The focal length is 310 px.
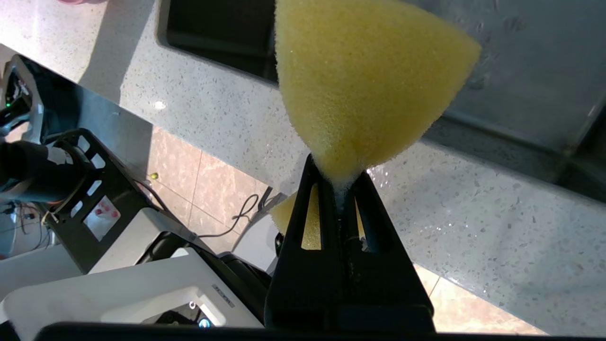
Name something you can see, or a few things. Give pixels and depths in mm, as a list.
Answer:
- sponge [364,80]: 89 mm

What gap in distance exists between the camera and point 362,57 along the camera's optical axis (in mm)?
87

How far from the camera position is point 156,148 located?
170.5cm

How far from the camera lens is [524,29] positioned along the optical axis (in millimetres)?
369

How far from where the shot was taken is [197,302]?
15.48 inches

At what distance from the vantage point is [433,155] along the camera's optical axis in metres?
0.239

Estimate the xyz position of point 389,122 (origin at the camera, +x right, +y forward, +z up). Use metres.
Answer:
(0.027, 0.094, 0.015)

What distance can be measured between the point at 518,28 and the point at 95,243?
25.83 inches

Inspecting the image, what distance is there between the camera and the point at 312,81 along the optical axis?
93mm

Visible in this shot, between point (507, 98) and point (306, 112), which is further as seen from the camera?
point (507, 98)

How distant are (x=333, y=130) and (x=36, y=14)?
0.640 m

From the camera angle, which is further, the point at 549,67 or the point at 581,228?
the point at 549,67

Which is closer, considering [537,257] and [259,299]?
[537,257]

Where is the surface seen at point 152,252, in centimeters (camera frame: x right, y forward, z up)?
(-21.6, 43.5, -11.6)

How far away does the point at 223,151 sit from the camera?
34.2 centimetres

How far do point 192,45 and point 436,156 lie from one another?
0.329 m

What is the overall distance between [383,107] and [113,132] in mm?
2134

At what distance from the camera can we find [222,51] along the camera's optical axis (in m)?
0.437
